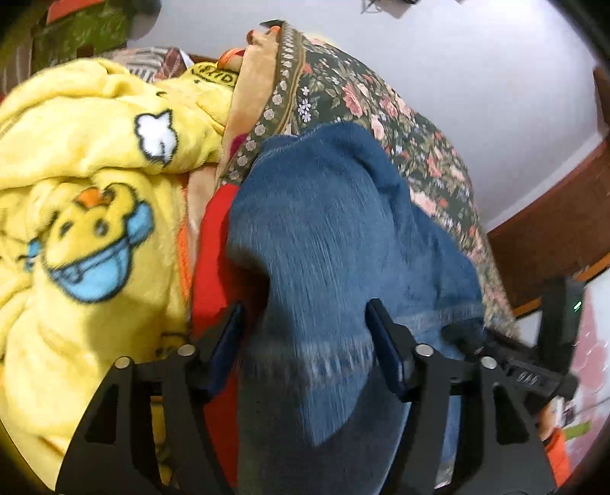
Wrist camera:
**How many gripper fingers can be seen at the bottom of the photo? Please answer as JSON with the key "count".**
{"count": 2}

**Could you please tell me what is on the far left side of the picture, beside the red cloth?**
It is a soft, fluffy yellow fabric with a cartoon face on it.

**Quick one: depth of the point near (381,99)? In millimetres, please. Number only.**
366

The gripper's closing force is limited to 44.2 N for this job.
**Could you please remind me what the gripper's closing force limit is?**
The gripper's closing force is limited to 44.2 N.

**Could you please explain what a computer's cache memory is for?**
Cache memory keeps frequently used data close to the processor so it can be reached more quickly.

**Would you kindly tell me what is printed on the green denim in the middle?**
The denim is blue, not green, and has no visible print.

